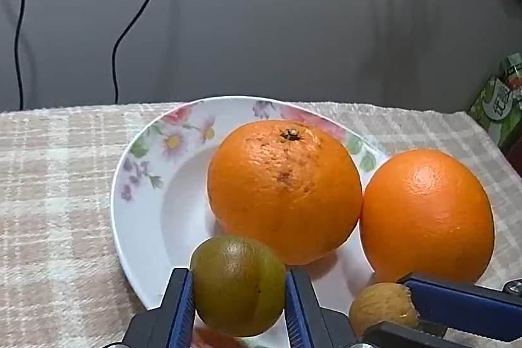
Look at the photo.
Give me the width of the greenish-yellow fruit @ 239,277, please.
Answer: 2.7 cm
Which has the larger distance to the camera, the greenish-yellow fruit @ 239,277 or the small orange @ 426,217?
Answer: the small orange
